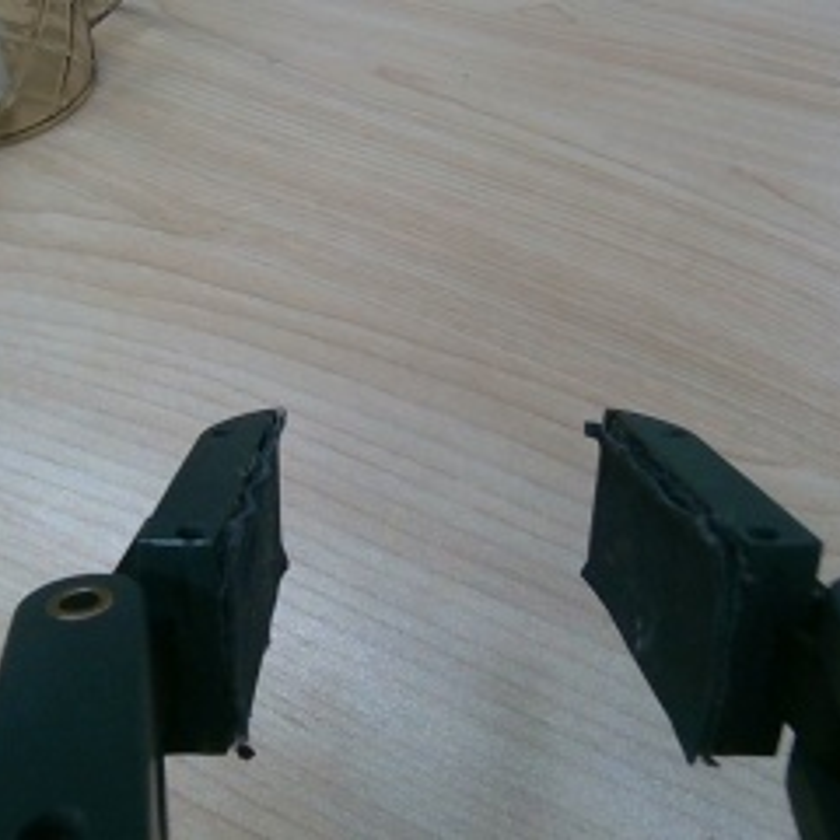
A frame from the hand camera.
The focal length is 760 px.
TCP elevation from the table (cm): 5.2
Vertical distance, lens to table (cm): 15.0
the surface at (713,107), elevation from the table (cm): 0.0
